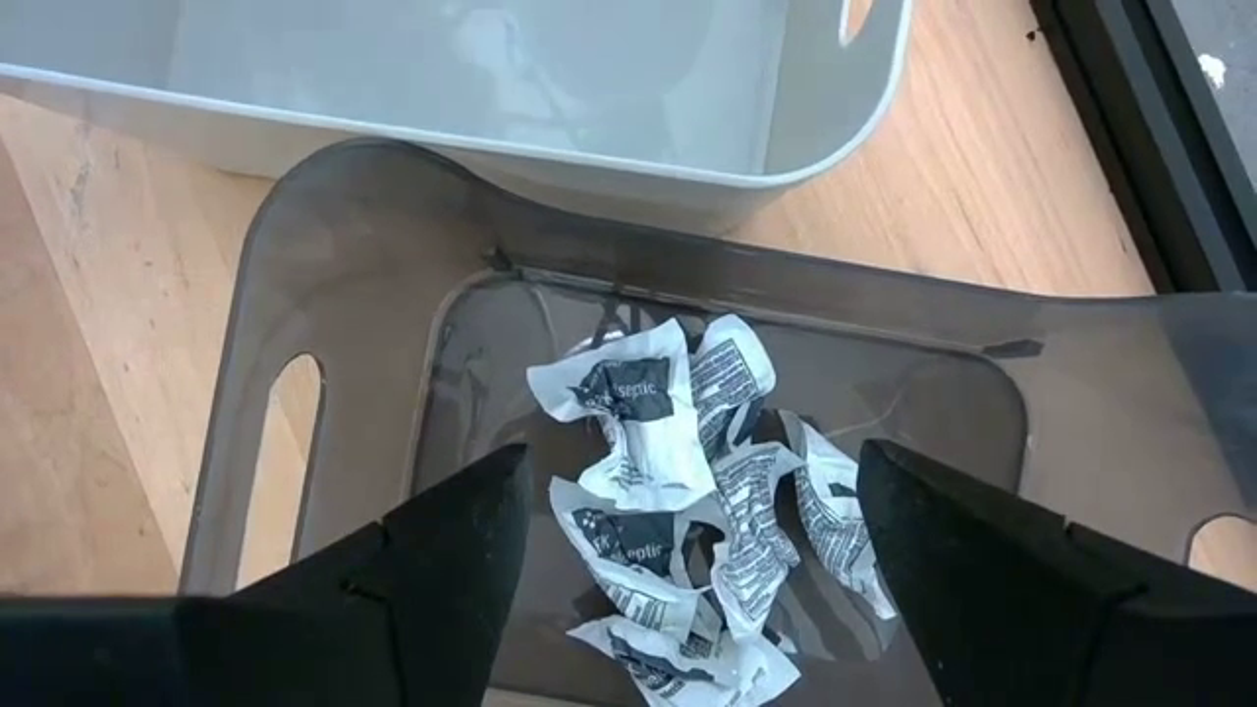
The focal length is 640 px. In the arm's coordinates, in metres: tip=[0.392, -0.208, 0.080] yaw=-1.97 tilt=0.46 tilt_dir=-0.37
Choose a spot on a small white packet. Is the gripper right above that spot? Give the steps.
Small white packet: pixel (621, 383)
Spot straight below the gripper: (675, 450)
Gap right in the image: about -0.014 m
Gap up in the image: about 0.017 m
Image right, in the arm's axes = (cos(yaw), sin(yaw)) = (cos(-1.97), sin(-1.97)) = (-0.389, -0.921)
Image up, in the arm's axes = (-sin(yaw), cos(yaw)) = (0.921, -0.389)
Move = gap right * image right + gap up * image up = -0.014 * (-0.389, -0.921) + 0.017 * (0.921, -0.389) = (0.021, 0.006) m
Target = tip + move = (0.392, -0.208) + (0.021, 0.006) = (0.413, -0.202) m
Length of the move = sqrt(0.021^2 + 0.006^2) = 0.022 m
Lined up (within 0.02 m)? 0.022 >= 0.02, so no
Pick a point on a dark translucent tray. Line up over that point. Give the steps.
Dark translucent tray: pixel (425, 281)
Spot straight below the gripper: (675, 450)
Gap right in the image: about -0.072 m
Gap up in the image: about 0.048 m
Image right, in the arm's axes = (cos(yaw), sin(yaw)) = (cos(-1.97), sin(-1.97)) = (-0.389, -0.921)
Image up, in the arm's axes = (-sin(yaw), cos(yaw)) = (0.921, -0.389)
Move = gap right * image right + gap up * image up = -0.072 * (-0.389, -0.921) + 0.048 * (0.921, -0.389) = (0.072, 0.048) m
Target = tip + move = (0.392, -0.208) + (0.072, 0.048) = (0.464, -0.160) m
Length of the move = sqrt(0.072^2 + 0.048^2) = 0.087 m
Lined up already (within 0.02 m)? 0.087 >= 0.02, so no
